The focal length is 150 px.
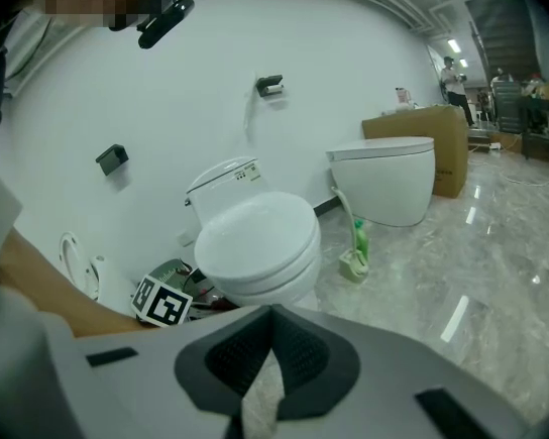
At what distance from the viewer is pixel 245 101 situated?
892mm

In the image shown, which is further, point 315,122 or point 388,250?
point 315,122

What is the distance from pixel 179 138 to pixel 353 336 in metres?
1.150

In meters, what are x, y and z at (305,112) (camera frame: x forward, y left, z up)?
(1.049, -0.239, 0.831)

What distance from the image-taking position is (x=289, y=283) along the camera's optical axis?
0.803 ft

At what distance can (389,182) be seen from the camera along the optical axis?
28.11 inches

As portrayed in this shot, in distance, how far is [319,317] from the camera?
8.2 cm

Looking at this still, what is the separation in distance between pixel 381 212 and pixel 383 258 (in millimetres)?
338

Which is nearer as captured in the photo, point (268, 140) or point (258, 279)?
point (258, 279)

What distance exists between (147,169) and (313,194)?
1229mm

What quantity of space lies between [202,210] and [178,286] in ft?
1.400

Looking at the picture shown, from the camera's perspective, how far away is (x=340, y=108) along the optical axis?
3.713 feet

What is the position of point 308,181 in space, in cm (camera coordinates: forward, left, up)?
(120.6, -27.3, 31.1)

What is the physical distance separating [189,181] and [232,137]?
40.3cm

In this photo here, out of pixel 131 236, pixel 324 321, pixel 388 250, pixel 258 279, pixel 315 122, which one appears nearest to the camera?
pixel 324 321

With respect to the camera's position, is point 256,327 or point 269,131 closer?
point 256,327

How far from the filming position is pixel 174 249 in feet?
3.153

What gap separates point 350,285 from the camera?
611 mm

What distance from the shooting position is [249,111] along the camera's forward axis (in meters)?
0.922

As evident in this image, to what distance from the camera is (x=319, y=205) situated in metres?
1.294

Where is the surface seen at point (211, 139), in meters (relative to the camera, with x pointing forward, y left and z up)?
(0.892, 0.404, 0.522)

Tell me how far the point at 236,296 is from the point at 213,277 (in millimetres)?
58

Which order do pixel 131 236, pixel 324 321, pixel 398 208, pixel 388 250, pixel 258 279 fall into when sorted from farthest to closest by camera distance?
1. pixel 131 236
2. pixel 398 208
3. pixel 388 250
4. pixel 258 279
5. pixel 324 321
